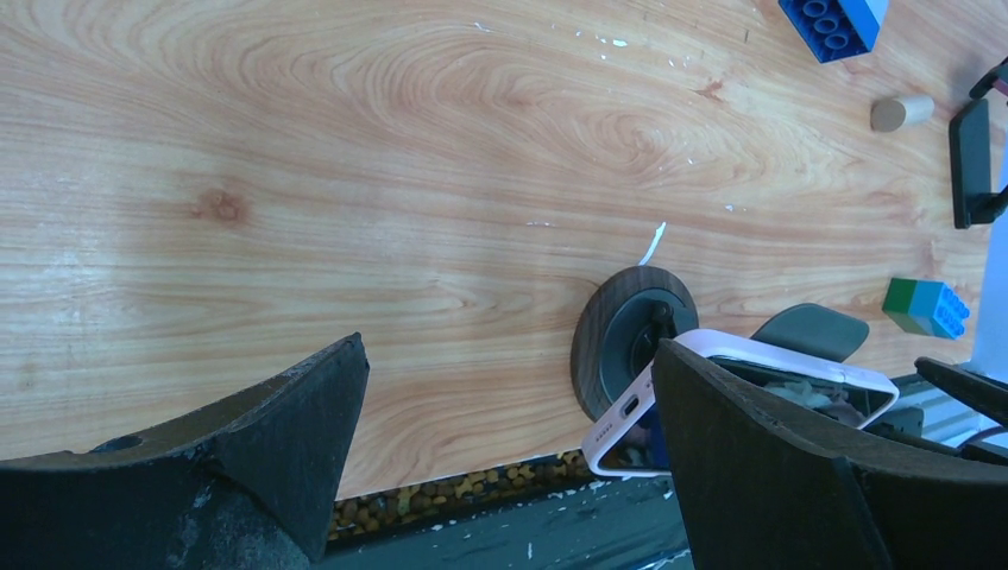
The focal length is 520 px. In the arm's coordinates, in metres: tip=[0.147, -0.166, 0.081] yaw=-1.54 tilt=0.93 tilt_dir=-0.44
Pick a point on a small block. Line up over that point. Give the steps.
Small block: at (925, 306)
Spot straight below the gripper: (411, 314)
Error right in the image ≈ 0.441 m
Error up in the image ≈ -0.020 m
Image right, in the arm's axes = (cos(yaw), sin(yaw)) = (cos(-1.54), sin(-1.54)) = (0.031, -1.000)
Image up, in the arm's axes = (-sin(yaw), cos(yaw)) = (1.000, 0.031)
Move = error right * image right + error up * image up = 0.441 * (0.031, -1.000) + (-0.020) * (1.000, 0.031) = (-0.006, -0.442) m
New position = tip + move = (0.147, -0.166) + (-0.006, -0.442) = (0.141, -0.608) m
Distance to move = sqrt((-0.006)^2 + (-0.442)^2) = 0.442 m
Lined up before the move (within 0.02 m)? 0.442 >= 0.02, so no
